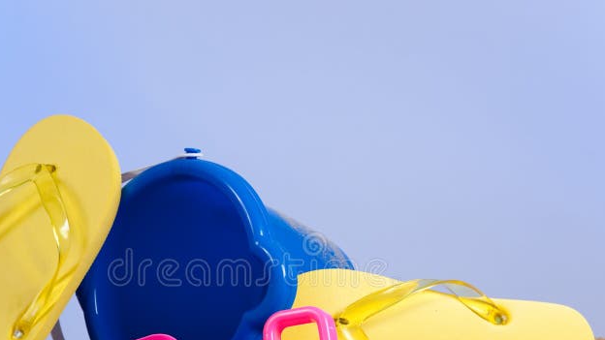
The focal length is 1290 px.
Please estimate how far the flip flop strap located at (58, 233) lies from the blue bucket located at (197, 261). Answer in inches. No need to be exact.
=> 4
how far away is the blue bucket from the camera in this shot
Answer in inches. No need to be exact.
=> 40
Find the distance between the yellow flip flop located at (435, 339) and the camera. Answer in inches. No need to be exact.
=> 38
